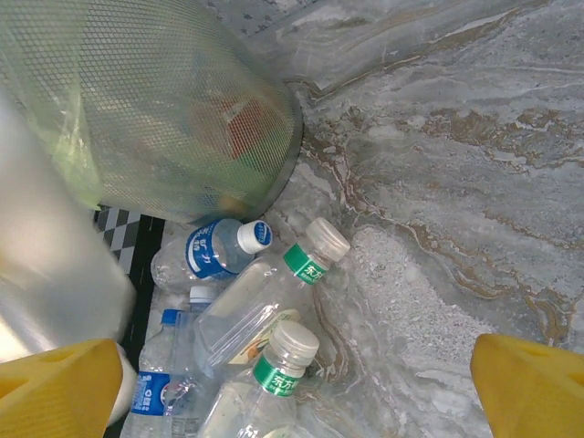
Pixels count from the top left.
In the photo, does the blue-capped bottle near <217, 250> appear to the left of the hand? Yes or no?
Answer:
Yes.
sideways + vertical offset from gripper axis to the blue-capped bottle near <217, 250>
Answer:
Left by 76 mm, then down by 109 mm.
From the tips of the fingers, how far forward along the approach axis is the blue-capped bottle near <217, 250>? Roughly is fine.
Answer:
Around 242 mm.
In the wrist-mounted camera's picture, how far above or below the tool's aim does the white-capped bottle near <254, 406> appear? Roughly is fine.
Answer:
Down by 184 mm.
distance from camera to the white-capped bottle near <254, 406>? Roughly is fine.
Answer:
Around 283 mm.
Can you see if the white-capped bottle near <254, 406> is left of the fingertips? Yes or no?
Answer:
Yes.
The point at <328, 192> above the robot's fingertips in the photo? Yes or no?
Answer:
Yes.
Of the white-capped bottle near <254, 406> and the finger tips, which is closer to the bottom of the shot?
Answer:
The white-capped bottle near <254, 406>.
